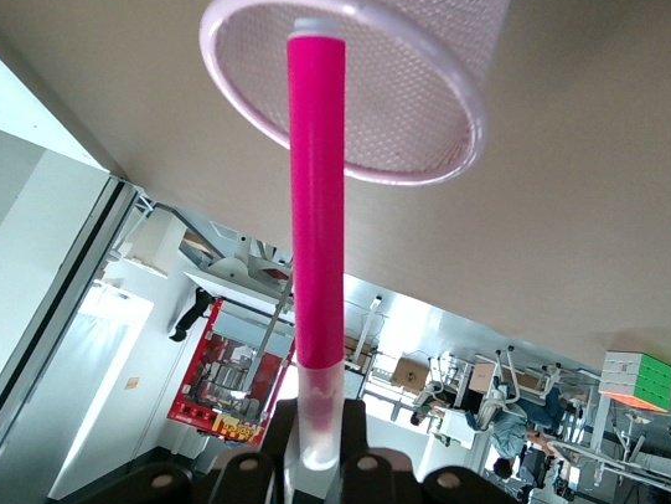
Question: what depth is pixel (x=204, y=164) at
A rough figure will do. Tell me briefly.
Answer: Approximately 535 millimetres.

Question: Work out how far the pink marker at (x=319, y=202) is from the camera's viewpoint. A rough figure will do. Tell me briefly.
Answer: Close to 124 millimetres.

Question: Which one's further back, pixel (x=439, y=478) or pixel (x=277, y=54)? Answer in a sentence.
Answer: The farther one is pixel (x=277, y=54).

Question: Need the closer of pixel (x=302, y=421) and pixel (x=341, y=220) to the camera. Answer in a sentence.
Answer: It's pixel (x=341, y=220).

